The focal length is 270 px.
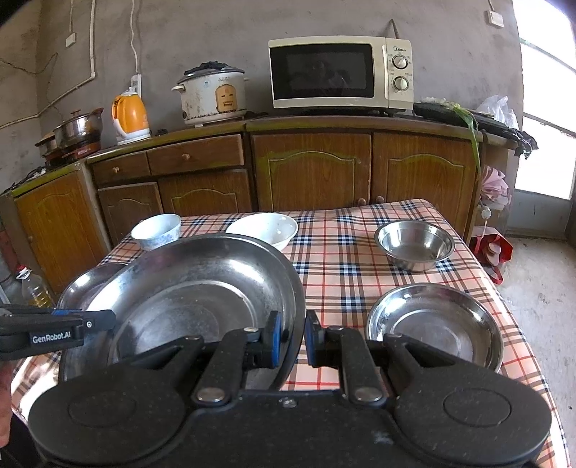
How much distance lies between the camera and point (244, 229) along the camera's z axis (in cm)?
60.4

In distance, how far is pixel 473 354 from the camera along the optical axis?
301mm

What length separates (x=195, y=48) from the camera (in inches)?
40.39

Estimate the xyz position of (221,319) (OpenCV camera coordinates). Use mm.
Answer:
(-48, 48, 185)

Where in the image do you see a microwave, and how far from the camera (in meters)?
(340, 72), 0.703 meters

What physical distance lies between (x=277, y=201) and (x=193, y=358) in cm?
84.2

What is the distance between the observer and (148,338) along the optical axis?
0.599ft

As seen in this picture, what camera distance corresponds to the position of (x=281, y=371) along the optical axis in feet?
0.386

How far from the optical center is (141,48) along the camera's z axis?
1.020 m

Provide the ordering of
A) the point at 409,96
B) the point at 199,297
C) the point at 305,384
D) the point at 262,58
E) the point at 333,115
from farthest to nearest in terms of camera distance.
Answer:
the point at 262,58
the point at 333,115
the point at 409,96
the point at 305,384
the point at 199,297

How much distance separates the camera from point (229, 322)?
0.182 meters

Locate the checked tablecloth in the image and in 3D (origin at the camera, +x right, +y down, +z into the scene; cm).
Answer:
(342,252), at (11.4, 0.0, 56.5)

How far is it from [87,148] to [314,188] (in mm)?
1155

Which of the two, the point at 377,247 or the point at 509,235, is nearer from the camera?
the point at 377,247

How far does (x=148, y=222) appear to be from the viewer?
62.7cm

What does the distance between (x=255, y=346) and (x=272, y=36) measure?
54.29 inches

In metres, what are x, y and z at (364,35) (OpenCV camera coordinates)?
(0.351, -1.006, 0.903)

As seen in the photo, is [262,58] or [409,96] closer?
[409,96]

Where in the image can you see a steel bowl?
(414,245)

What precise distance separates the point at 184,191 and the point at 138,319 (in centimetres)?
82.6
